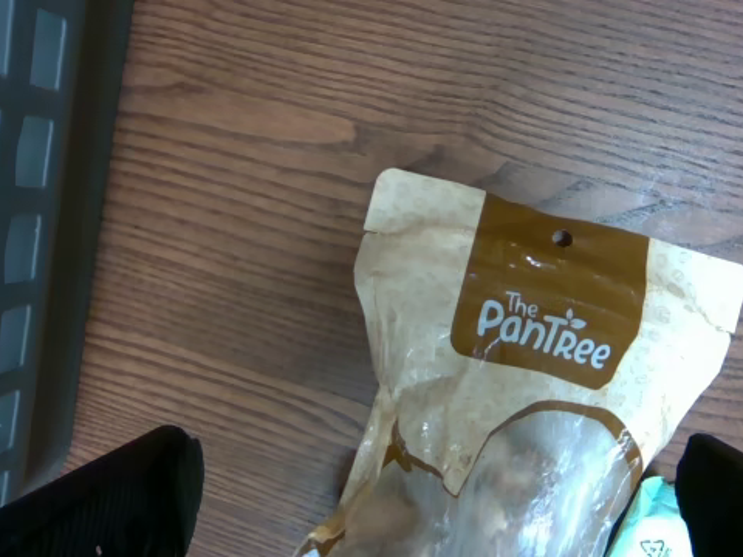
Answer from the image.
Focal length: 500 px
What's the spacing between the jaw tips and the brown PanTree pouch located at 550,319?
about 3.9 inches
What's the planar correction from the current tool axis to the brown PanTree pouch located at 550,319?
1.7 inches to the right; 0.8 inches down
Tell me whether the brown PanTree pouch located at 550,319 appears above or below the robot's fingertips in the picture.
above
